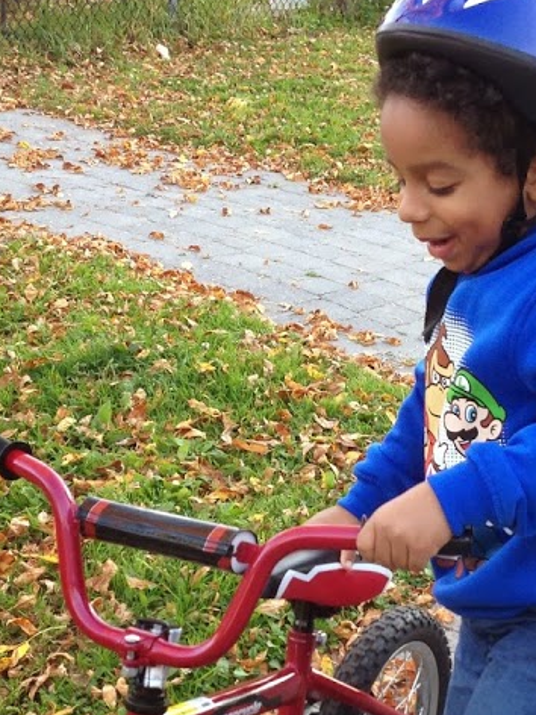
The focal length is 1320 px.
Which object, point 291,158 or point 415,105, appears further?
point 291,158

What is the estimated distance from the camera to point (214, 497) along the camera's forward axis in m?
4.27

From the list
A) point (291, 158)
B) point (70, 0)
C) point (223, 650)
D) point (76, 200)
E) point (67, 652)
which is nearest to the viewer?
point (223, 650)

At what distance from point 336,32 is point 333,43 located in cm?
76

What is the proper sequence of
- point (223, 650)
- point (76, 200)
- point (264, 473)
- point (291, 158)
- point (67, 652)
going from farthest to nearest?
point (291, 158), point (76, 200), point (264, 473), point (67, 652), point (223, 650)

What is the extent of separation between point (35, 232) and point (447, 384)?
5.12 m

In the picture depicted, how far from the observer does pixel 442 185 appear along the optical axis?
1871 mm

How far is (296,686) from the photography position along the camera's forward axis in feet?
7.32

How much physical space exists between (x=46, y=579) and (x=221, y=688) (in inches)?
27.7

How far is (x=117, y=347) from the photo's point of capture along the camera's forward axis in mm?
5225

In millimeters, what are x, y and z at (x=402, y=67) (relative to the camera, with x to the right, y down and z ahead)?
(188, -402, 1877)

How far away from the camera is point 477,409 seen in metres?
1.94

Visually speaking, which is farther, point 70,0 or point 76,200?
point 70,0

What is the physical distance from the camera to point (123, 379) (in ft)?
16.6

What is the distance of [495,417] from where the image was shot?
6.27 ft

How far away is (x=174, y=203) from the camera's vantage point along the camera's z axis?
795 centimetres

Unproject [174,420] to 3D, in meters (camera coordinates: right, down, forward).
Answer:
(-0.34, 0.23, 4.80)

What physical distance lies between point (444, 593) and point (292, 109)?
8.80 metres

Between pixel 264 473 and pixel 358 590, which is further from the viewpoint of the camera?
pixel 264 473

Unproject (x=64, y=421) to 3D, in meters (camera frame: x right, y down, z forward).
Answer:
(-0.72, 0.23, 4.68)

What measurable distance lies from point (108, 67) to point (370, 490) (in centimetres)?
996

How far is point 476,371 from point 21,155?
698 cm

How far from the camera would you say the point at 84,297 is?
5.86 m
